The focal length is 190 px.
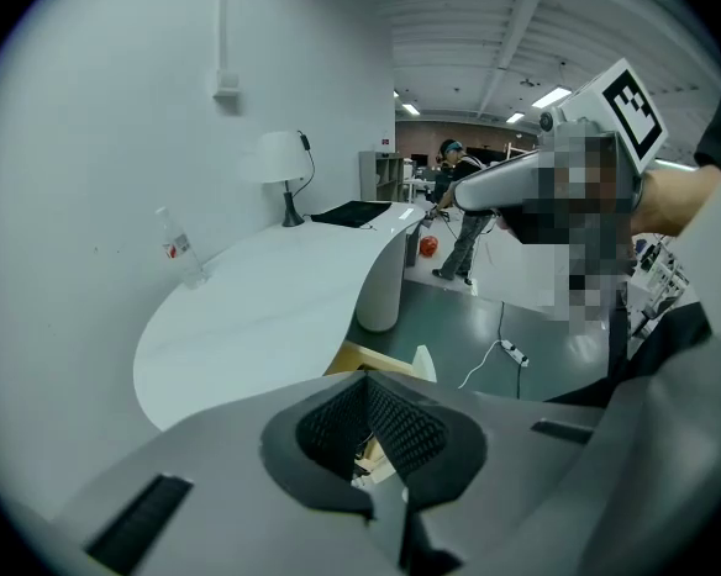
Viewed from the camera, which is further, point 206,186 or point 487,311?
point 487,311

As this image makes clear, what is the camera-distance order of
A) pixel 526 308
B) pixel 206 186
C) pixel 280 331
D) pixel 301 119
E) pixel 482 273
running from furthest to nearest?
pixel 482 273
pixel 526 308
pixel 301 119
pixel 206 186
pixel 280 331

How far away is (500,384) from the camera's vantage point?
816 millimetres

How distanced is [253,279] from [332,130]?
3.331ft

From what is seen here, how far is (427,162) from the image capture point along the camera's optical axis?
165.02 inches

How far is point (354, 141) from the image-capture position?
3.624 ft

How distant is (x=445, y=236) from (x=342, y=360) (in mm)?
2968

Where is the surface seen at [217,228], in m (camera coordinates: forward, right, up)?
(0.546, -0.502, 0.206)

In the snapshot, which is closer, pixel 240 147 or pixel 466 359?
pixel 240 147

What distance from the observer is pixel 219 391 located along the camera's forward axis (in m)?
0.22

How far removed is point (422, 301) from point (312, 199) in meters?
1.04

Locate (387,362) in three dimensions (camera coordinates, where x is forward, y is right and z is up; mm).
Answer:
(415, 61, -173)

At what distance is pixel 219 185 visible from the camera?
1.636 ft

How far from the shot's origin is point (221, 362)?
0.26 m

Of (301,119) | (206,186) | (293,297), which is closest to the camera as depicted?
(293,297)

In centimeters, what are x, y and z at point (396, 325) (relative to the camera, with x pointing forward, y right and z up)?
(123.0, 24.5, -25.1)

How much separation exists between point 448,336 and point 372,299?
566 millimetres

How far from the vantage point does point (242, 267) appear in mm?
495

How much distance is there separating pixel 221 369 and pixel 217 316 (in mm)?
143

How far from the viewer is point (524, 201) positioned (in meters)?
0.11

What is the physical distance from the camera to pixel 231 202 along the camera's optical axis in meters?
0.56

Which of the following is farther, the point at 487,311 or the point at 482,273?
the point at 482,273

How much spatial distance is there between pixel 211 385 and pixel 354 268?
0.38 meters
